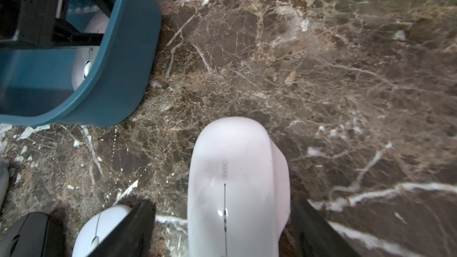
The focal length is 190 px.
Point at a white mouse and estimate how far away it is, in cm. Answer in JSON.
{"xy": [239, 183], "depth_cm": 11.2}
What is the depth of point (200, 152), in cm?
12.9
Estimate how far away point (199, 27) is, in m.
0.192
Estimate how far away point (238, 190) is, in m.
0.110
